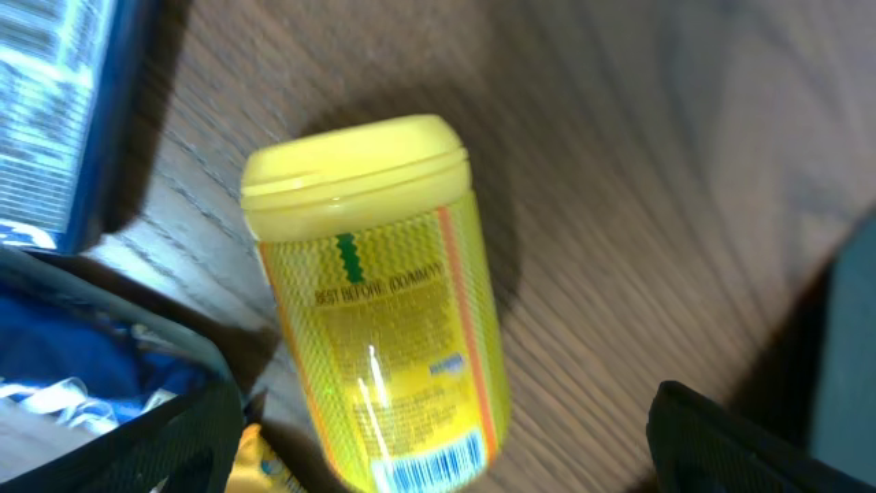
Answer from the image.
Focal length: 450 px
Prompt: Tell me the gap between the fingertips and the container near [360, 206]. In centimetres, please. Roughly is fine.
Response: 5 cm

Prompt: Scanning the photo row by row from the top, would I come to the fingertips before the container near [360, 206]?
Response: no

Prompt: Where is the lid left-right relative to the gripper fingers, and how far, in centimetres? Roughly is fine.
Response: 2 cm to the left

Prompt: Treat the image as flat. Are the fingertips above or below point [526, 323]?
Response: below

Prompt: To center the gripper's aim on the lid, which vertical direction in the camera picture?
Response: up

